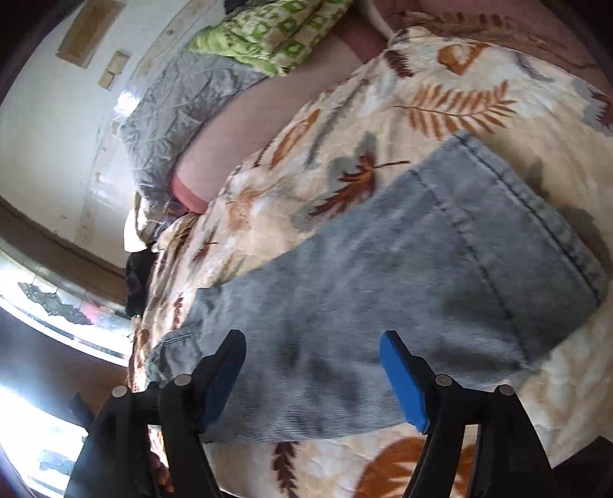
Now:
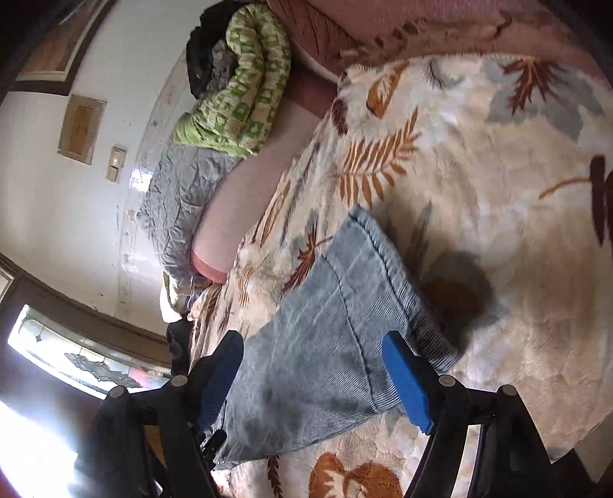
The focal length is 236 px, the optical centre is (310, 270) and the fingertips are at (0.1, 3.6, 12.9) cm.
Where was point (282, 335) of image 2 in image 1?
[318, 269]
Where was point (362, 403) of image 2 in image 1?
[502, 358]
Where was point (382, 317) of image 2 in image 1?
[526, 250]
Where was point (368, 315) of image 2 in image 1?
[503, 245]
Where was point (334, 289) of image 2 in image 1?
[429, 211]
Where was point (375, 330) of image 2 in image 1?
[515, 264]
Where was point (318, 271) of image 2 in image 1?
[400, 187]
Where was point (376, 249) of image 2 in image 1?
[500, 178]
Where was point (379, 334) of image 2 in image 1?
[521, 269]
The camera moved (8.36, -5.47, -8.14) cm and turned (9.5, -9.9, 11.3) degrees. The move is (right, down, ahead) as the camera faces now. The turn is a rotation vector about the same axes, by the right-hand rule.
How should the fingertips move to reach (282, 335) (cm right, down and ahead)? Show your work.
Match in image 1: (318, 269)
Lens distortion: small
With the camera's turn undone = (318, 269) rotated by (-9.5, 9.9, -11.3) degrees = (363, 303)
Disparity in x = 363 - 282 = 81 px
Pixels from centre = 363 - 310 = 53 px
Depth = (focal length × move right - pixels from centre × move ahead) / disparity = (236 × 8.36 - 53 × (-8.14)) / 81 = (1972.96 - (-431.42)) / 81 = 2404.38 / 81 = 29.7 cm
Right of the camera ≈ -3.6 cm
Down from the camera ≈ 8.5 cm
Offset = (right, down, depth) - fingertips = (-3.6, 8.5, 29.7) - (0.1, 3.6, 12.9) = (-3.7, 4.9, 16.8) cm
Between the fingers? no
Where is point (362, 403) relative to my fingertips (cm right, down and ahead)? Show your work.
Match in image 1: (502, 358)
Lens distortion: too large to triangulate
Estimated depth ≈ 13.9 cm
Right of the camera ≈ 3.5 cm
Down from the camera ≈ 9.1 cm
Offset = (right, down, depth) - fingertips = (3.5, 9.1, 13.9) - (0.1, 3.6, 12.9) = (3.4, 5.5, 1.0) cm
Between the fingers? no
